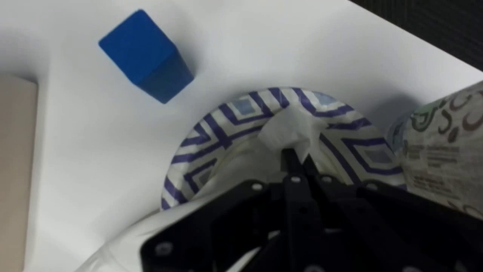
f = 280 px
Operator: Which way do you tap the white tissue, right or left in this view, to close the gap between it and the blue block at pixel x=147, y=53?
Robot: Left.
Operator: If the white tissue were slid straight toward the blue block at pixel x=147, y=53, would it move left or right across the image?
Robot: Left.
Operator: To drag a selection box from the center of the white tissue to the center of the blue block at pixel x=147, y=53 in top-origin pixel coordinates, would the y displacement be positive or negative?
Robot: Negative.
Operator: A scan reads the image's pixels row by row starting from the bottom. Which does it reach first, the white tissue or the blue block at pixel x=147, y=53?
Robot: The white tissue.
